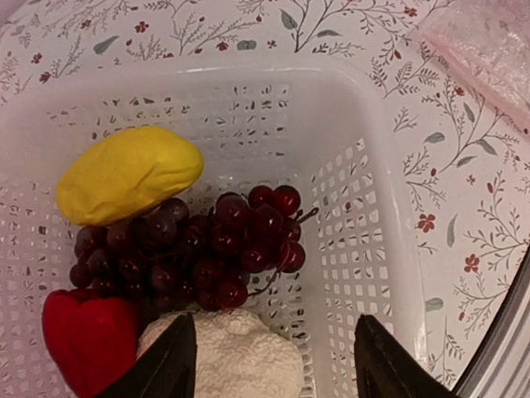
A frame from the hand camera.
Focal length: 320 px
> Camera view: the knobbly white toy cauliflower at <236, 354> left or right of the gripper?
left
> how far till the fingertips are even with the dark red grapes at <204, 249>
around 8.7 centimeters
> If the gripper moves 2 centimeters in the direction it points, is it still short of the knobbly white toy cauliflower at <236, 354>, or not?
yes
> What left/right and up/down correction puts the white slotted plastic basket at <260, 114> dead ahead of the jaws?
1.0 centimeters to the left, then 3.3 centimeters up
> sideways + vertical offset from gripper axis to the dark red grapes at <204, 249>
4.4 centimeters to the left, then 3.8 centimeters down
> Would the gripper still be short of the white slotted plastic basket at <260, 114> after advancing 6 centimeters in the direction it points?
yes
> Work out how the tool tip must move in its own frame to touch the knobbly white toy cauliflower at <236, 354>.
2.2 centimeters to the left, then 7.6 centimeters down, then 3.6 centimeters forward
